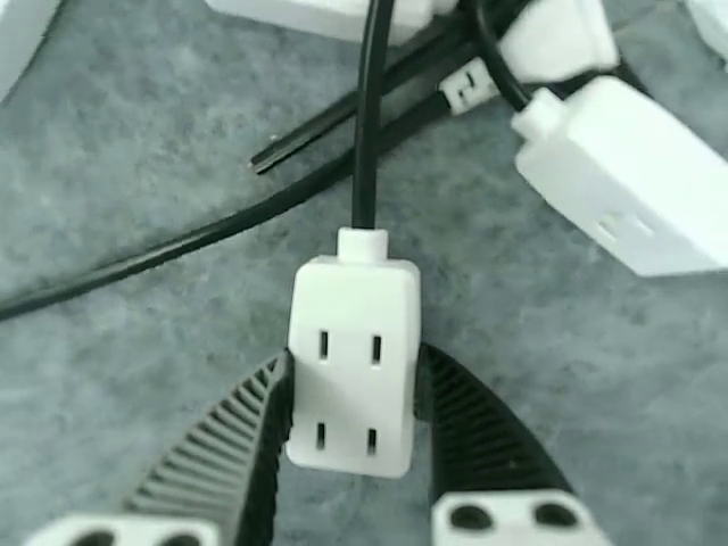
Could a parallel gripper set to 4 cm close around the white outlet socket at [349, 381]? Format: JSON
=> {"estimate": true}
